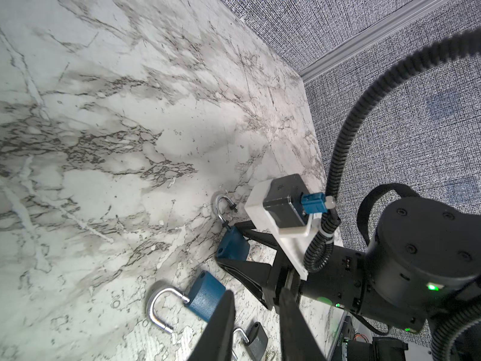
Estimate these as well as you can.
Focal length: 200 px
What up/down adjustment of the end effector, in its own frame, centers it on the black padlock @ 256,346? Use a full sentence.
Measured in the wrist cam image, the black padlock @ 256,346's vertical distance from the end effector's aim line is 19.8 cm down.
Does the hand's line of travel pass the blue metal padlock @ 208,290 at a distance of 4.7 cm or less?
Nope.
Compute the distance along the gripper's forward axis from the finger tips to the blue metal padlock @ 208,290. Use a full sentence.
The approach-axis offset between the TCP and the blue metal padlock @ 208,290 is 8.4 cm.
Which way, and how far, should the hand shift sideways to be centered on the black padlock @ 256,346? Use a full sentence.
With respect to the gripper tips, the lateral displacement of the black padlock @ 256,346 is 0.2 cm right.
Determine if the end effector, advanced 11 cm along its pointing direction, would still be short of the black padlock @ 256,346.
Nope.
